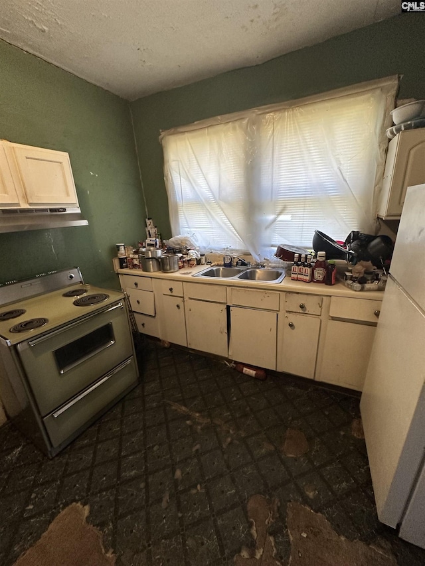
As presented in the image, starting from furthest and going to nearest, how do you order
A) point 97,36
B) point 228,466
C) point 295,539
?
1. point 97,36
2. point 228,466
3. point 295,539

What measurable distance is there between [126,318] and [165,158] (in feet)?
5.75

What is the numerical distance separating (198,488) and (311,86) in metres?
2.79

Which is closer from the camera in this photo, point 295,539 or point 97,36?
point 295,539

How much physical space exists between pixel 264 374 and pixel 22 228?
6.63 ft

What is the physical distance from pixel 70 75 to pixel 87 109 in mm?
236

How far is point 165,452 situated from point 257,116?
2.61m

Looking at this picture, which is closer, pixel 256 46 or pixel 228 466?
pixel 228 466

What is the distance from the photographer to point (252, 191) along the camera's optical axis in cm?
210

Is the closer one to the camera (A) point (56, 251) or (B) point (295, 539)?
(B) point (295, 539)

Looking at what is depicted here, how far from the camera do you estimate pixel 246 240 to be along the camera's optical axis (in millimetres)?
2223

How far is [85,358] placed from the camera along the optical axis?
4.83 feet

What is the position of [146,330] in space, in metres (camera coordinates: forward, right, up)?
(2.45, -0.72, -0.52)

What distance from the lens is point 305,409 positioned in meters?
1.62

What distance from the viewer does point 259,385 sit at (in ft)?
6.13

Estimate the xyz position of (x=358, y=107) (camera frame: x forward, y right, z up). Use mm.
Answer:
(1633, 1059, 1273)

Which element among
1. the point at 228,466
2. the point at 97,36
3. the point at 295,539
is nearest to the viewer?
the point at 295,539

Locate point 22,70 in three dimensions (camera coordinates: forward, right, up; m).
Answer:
(1.60, -1.35, 1.51)

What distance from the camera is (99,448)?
1427mm

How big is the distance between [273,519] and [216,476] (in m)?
0.33

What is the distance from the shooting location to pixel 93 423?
5.23 feet

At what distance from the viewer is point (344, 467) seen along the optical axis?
4.15 ft

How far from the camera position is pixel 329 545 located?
0.98m
